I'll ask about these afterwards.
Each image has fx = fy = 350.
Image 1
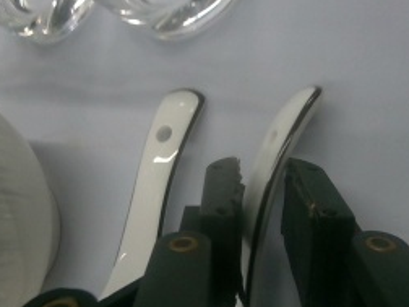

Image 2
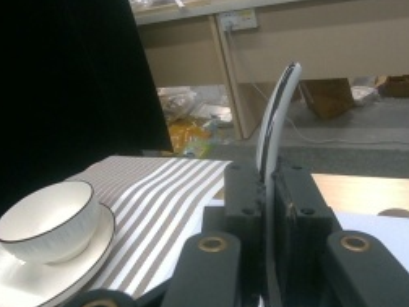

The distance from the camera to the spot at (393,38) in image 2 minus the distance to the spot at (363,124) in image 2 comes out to -16.6 inches.
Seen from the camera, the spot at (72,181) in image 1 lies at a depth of 6.3 inches.
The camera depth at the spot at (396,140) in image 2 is 63.3 inches.
